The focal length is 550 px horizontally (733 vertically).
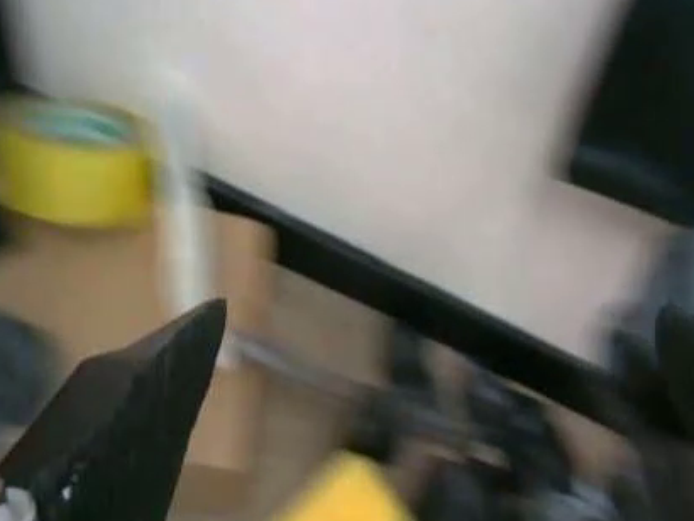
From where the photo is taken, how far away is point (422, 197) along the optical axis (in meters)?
0.48

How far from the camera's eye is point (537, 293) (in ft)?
1.64

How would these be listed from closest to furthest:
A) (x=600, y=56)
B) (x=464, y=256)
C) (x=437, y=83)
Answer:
(x=600, y=56), (x=437, y=83), (x=464, y=256)

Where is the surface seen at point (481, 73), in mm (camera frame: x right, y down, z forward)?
(101, -103, 408)

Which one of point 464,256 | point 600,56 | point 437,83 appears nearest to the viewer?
point 600,56

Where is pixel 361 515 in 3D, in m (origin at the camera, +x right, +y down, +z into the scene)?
(0.012, 0.151, 0.422)

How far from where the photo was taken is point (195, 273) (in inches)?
16.93

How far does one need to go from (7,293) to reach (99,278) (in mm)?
62

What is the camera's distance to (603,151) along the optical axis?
1.202ft

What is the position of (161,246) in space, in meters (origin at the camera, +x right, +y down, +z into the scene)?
(-0.154, -0.008, 0.477)

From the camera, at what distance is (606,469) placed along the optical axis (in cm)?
52.0

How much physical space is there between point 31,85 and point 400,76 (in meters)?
0.36

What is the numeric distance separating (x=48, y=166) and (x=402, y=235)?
29.0 centimetres

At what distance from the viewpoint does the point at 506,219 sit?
468 millimetres

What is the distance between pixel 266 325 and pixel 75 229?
0.565 feet

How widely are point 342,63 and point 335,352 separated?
20.4 cm

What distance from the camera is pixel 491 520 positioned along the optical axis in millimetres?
471

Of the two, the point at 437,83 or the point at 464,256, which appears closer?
the point at 437,83

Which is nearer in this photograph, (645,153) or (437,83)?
(645,153)

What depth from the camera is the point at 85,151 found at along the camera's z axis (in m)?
0.45

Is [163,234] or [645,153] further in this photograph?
[163,234]

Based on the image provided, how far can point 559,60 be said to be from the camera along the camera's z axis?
0.39 meters

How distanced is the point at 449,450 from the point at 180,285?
0.26 m
